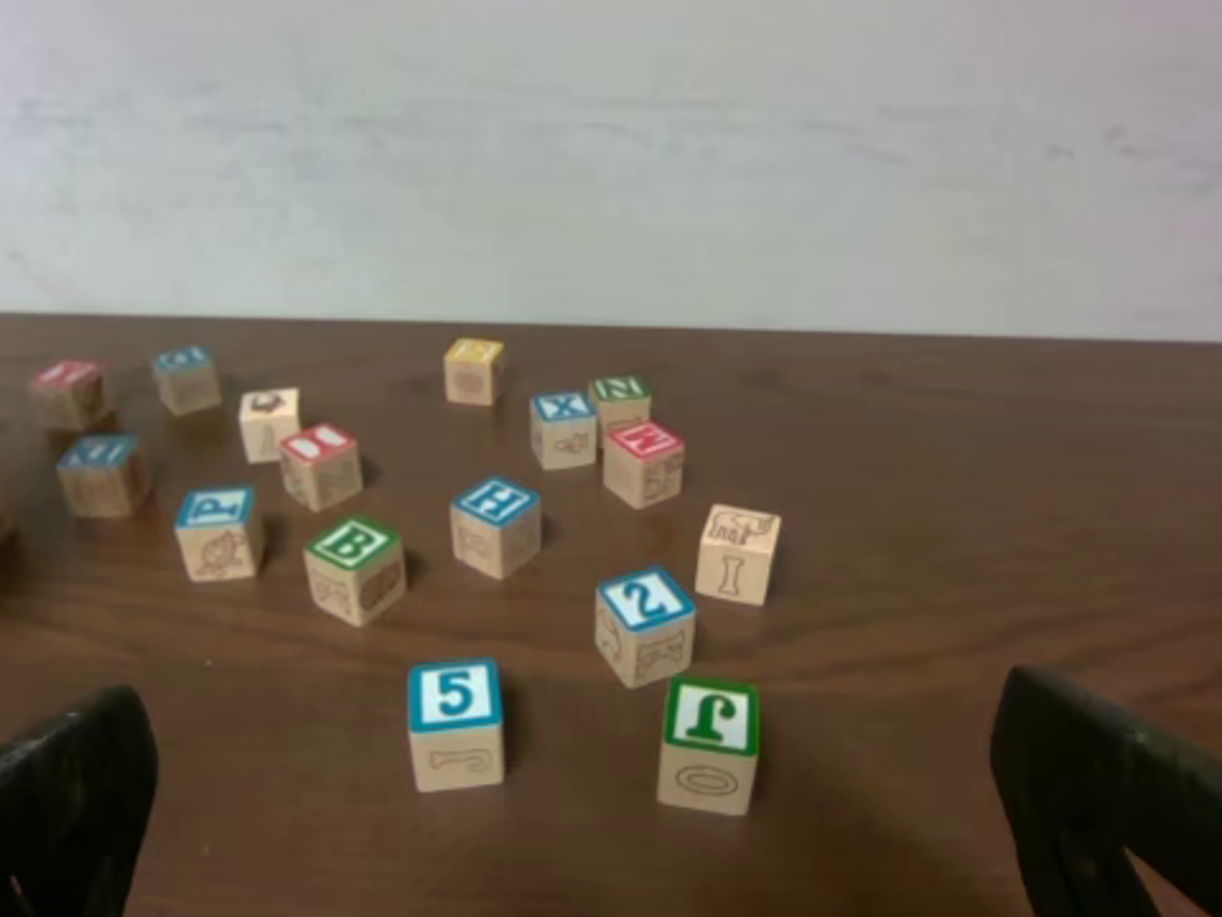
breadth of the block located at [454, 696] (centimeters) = 2.9
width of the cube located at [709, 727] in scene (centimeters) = 3.0
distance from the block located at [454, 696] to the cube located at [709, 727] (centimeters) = 8.4
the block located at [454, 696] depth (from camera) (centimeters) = 27.6
